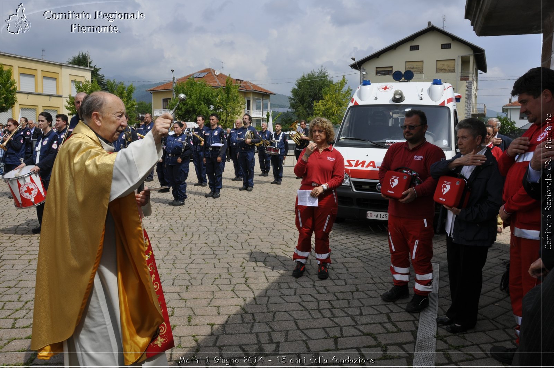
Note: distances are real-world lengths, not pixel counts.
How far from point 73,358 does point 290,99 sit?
66123 mm

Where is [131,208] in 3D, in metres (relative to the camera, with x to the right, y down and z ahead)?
(-0.89, 0.15, 2.58)

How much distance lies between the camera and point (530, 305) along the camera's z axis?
67.6 inches

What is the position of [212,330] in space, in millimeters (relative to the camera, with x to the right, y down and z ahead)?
(-596, 1356, 3910)

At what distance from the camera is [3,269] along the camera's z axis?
566cm

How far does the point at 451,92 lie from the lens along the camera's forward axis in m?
8.29

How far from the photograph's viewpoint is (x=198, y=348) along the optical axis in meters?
3.60

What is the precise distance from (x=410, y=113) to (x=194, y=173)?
15390 millimetres

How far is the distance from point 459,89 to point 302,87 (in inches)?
2184

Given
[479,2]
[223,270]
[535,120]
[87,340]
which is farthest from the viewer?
[223,270]

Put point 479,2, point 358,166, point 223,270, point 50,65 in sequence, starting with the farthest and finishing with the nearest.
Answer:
1. point 50,65
2. point 358,166
3. point 223,270
4. point 479,2

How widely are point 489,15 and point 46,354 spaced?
447cm

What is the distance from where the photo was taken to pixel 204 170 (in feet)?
47.6

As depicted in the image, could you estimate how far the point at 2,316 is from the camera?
4160 millimetres

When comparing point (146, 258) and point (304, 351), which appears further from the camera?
point (304, 351)

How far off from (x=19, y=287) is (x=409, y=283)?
15.5 feet

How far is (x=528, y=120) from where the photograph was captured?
10.9ft

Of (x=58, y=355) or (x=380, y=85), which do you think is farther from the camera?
(x=380, y=85)

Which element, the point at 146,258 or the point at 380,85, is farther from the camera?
the point at 380,85

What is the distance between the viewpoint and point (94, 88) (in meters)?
26.3

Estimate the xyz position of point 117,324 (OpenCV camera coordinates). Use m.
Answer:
(-0.99, 0.87, 2.63)

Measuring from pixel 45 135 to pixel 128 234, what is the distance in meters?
6.27

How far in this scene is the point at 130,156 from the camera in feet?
7.79
